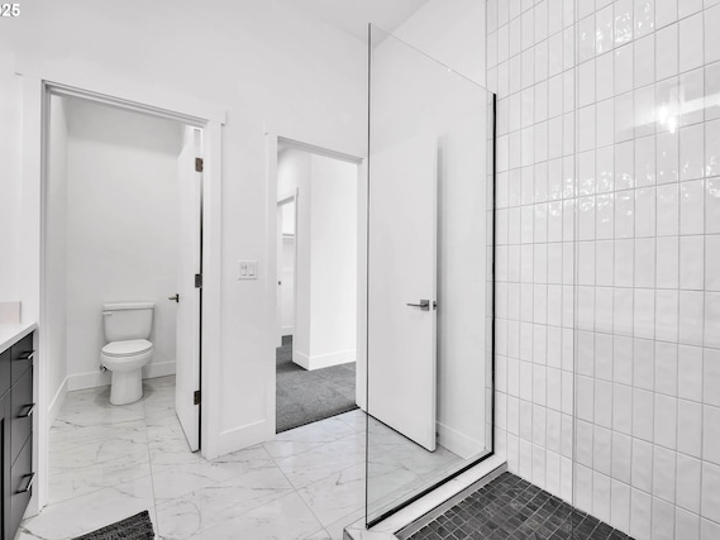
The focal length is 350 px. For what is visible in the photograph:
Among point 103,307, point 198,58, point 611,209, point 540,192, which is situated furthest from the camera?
point 103,307

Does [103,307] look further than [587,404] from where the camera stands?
Yes

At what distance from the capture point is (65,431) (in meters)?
2.22

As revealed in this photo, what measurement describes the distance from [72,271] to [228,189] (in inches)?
80.0

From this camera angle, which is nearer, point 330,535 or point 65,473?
point 330,535

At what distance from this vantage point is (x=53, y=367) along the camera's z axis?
2420mm

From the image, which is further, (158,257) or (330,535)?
(158,257)

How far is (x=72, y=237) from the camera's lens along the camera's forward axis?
3.01 meters

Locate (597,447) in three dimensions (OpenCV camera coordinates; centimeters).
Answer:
(95, 70, 135)

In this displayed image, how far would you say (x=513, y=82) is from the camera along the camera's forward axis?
1.74 m

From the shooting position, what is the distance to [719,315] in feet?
3.31

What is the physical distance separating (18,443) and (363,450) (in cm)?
153

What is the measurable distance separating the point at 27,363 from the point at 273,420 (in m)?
1.21

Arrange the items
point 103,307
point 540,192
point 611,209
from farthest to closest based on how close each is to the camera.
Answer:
1. point 103,307
2. point 540,192
3. point 611,209

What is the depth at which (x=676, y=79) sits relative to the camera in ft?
3.61

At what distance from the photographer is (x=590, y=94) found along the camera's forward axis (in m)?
1.40

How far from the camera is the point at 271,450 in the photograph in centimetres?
201

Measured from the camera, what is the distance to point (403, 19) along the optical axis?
7.89 ft

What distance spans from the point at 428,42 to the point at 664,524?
2.64m

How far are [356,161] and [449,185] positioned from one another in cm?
95

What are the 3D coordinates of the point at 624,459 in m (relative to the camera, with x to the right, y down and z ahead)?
(0.98, 0.70, 1.26)

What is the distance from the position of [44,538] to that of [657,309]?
7.87 feet

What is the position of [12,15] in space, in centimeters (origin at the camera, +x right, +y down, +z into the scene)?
(-144, -106, 147)
